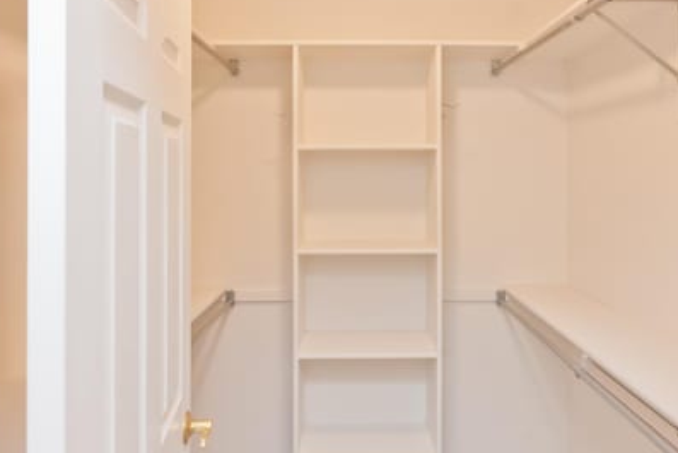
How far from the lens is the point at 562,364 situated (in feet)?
8.20

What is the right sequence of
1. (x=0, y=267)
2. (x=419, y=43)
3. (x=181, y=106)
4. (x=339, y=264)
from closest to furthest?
(x=0, y=267)
(x=181, y=106)
(x=419, y=43)
(x=339, y=264)

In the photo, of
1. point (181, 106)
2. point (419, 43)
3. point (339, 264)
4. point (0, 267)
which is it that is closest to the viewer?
point (0, 267)

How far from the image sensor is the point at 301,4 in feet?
8.04

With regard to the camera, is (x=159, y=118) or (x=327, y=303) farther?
(x=327, y=303)

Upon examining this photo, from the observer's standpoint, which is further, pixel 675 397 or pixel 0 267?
pixel 675 397

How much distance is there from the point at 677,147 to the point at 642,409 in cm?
79

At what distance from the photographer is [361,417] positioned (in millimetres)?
2578

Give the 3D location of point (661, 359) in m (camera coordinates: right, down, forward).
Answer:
(0.87, 0.36, 1.57)

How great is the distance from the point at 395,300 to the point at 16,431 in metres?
1.73

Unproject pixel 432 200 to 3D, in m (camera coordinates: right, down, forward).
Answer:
(0.39, -0.11, 2.35)

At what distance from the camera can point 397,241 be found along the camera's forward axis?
8.02ft

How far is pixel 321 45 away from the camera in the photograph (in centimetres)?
217

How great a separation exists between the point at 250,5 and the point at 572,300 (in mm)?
1822

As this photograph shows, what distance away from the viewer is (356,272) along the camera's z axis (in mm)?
2559

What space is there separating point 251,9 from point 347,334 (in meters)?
1.48

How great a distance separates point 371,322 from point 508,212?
0.78 meters

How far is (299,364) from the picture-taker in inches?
96.9

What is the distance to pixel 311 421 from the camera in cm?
258

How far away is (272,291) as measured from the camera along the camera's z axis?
2557 millimetres

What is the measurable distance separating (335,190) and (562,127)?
3.46ft

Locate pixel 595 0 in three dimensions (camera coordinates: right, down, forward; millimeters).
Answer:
(680, -598, 1457)
